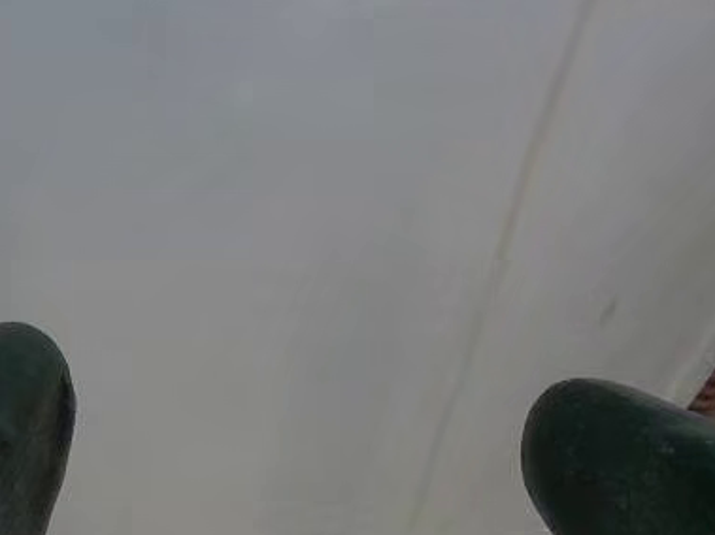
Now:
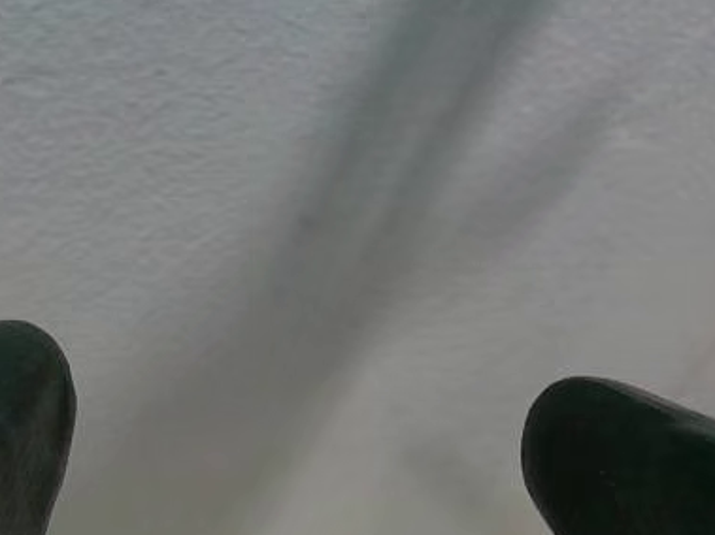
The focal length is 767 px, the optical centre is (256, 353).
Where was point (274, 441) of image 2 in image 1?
[105, 288]
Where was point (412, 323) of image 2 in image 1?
[187, 205]
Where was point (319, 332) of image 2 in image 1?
[118, 200]
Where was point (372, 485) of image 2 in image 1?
[196, 351]
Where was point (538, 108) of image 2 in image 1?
[230, 57]
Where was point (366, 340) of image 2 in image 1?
[155, 213]
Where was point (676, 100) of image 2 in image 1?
[332, 62]
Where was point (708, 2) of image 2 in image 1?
out of view
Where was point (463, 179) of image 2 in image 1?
[191, 101]
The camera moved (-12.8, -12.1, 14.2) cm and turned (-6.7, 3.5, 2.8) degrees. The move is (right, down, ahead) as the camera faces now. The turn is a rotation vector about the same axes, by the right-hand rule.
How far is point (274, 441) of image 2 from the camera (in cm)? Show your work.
Same point in image 1: (105, 288)
Lens distortion: small
With the camera's turn undone = (105, 288) rotated by (6.7, -3.5, -2.8) degrees = (47, 204)
Shift in y = 204 − 441 = -237 px
Pixels from centre = 204 − 353 = -149 px
Depth = (focal length × move down − pixels from centre × move ahead) / shift = (767 × (-12.1) − (-149) × 14.2) / (-237) = (-9280.7 − (-2115.8)) / (-237) = -7164.9 / (-237) = 30.2 cm
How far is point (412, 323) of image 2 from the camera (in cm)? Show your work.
Same point in image 1: (187, 205)
Lens distortion: small
With the camera's turn undone = (187, 205) rotated by (6.7, -3.5, -2.8) degrees = (127, 113)
Shift in x = 127 − 412 = -285 px
Pixels from centre = 127 − 256 = -129 px
Depth = (focal length × move right − pixels from centre × move ahead) / shift = (767 × (-12.8) − (-129) × 14.2) / (-285) = (-9817.6 − (-1831.8)) / (-285) = -7985.8 / (-285) = 28.0 cm
